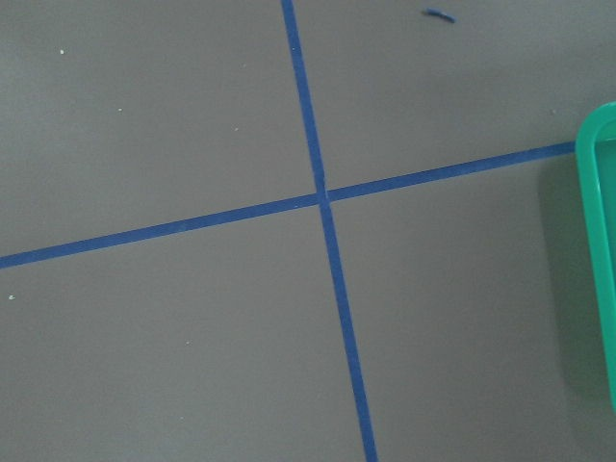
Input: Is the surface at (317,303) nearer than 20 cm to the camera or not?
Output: No
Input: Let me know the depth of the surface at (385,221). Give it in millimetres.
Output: 379 mm
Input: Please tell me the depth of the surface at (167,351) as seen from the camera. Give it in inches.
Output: 14.9 in
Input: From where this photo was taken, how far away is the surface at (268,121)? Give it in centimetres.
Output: 38.4 cm
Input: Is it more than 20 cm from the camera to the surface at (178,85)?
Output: Yes
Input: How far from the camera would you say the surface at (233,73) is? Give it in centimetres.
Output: 38.6 cm
